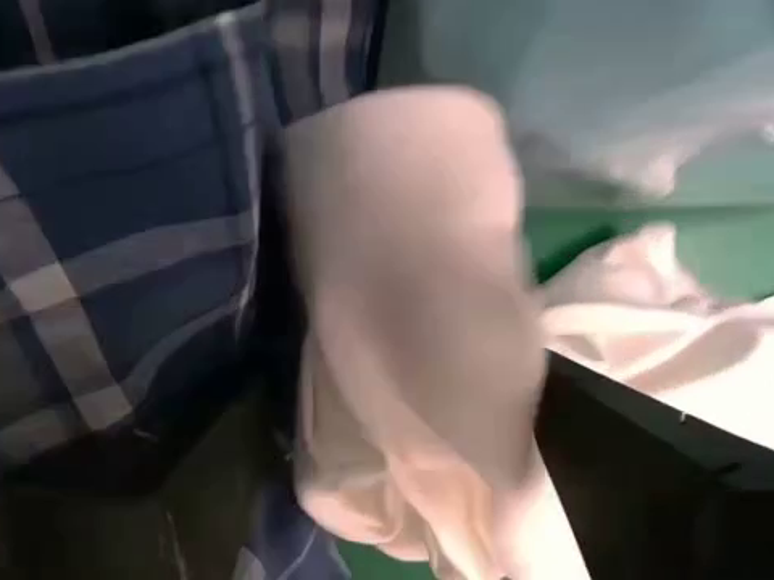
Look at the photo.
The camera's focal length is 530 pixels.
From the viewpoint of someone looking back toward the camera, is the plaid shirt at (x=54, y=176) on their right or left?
right

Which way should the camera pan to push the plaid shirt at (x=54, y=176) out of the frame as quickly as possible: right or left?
right

